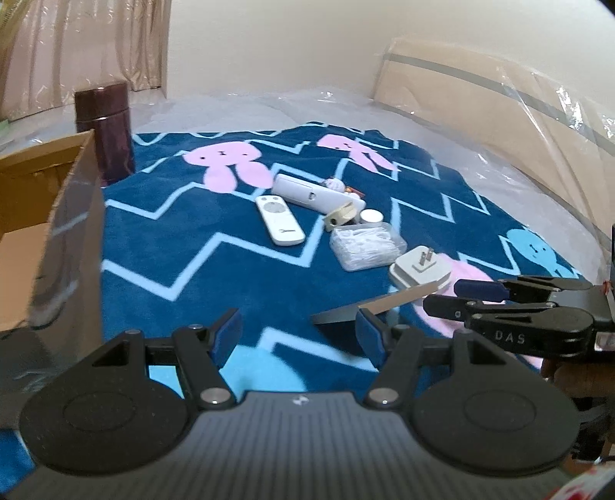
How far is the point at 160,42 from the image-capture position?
133.3 centimetres

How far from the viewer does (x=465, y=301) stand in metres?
0.18

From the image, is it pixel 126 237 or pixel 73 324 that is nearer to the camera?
pixel 73 324

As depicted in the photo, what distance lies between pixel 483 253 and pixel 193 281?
419 millimetres

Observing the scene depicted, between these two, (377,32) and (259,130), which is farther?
(377,32)

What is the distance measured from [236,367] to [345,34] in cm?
169.4

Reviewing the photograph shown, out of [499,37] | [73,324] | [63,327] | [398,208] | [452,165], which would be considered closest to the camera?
[63,327]

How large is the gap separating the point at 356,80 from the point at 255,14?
28.96 inches

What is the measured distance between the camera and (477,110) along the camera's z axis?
3.504 feet

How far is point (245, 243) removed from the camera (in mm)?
350

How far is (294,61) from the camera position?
4.182 ft

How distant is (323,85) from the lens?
142.3 centimetres

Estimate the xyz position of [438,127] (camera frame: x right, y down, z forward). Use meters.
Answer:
(0.708, -0.590, 1.253)

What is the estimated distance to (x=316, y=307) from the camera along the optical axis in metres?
0.28

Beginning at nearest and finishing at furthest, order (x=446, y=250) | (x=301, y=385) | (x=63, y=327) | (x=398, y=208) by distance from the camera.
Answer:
1. (x=63, y=327)
2. (x=301, y=385)
3. (x=446, y=250)
4. (x=398, y=208)

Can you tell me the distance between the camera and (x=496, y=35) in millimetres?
879

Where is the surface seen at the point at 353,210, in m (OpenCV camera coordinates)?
(0.074, -0.045, 0.388)

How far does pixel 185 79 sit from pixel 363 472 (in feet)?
4.65

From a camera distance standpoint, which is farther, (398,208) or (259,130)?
(259,130)

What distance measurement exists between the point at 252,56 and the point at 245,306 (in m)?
1.33

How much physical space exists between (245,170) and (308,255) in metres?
0.24

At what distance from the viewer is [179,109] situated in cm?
88.9

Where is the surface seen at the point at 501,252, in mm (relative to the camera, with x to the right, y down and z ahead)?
(347, 15, 402)
